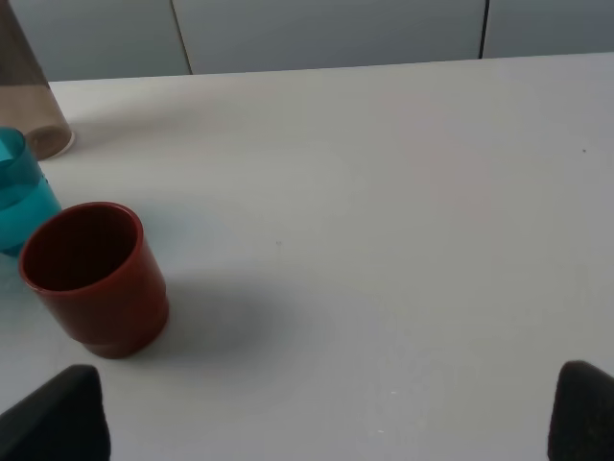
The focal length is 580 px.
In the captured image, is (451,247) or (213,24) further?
(213,24)

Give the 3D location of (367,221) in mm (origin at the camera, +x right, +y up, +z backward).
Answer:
(48, 8, -475)

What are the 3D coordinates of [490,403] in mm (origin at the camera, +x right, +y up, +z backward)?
(115, -109, -373)

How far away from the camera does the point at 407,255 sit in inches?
17.67

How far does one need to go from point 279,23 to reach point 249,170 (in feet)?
0.994

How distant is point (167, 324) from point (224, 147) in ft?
0.643

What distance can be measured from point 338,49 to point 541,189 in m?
0.381

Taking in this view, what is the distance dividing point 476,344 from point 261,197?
214mm

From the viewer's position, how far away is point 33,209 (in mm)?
448

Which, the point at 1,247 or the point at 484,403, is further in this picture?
the point at 1,247

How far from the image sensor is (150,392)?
0.390m

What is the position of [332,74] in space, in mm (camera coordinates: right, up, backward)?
(25, 165, -616)

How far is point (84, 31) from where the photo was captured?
2.589ft

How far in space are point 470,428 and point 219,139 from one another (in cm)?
34.0

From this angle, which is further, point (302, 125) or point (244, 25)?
point (244, 25)

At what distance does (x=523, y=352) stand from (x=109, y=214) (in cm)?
28.7

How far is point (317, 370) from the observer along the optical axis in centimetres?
39.2

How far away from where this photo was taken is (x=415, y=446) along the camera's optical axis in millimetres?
359

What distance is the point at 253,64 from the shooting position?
0.798m

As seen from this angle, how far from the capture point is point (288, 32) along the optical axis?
2.473ft

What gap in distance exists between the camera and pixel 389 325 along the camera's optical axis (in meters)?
0.412

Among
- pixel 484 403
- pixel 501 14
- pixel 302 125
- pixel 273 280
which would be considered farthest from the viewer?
pixel 501 14

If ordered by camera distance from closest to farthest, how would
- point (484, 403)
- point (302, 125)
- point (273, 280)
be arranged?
point (484, 403)
point (273, 280)
point (302, 125)
